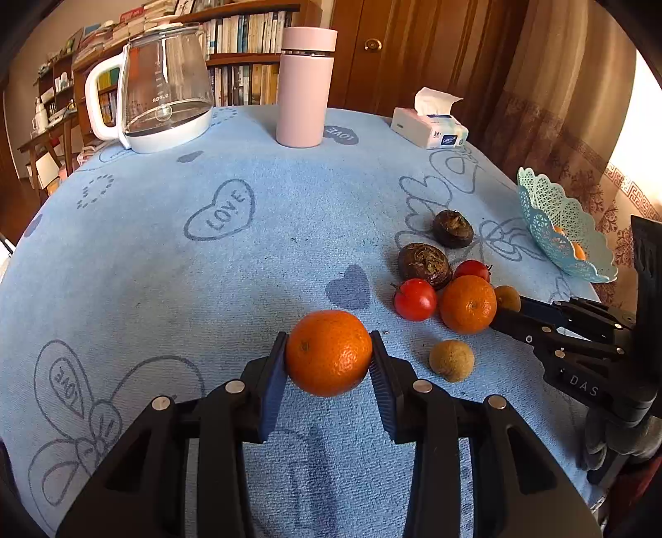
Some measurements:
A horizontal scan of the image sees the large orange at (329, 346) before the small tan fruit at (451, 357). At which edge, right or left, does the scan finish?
right
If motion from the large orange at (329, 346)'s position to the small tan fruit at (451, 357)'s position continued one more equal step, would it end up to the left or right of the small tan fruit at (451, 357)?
right
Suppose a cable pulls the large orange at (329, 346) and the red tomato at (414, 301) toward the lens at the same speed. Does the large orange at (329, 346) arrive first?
yes
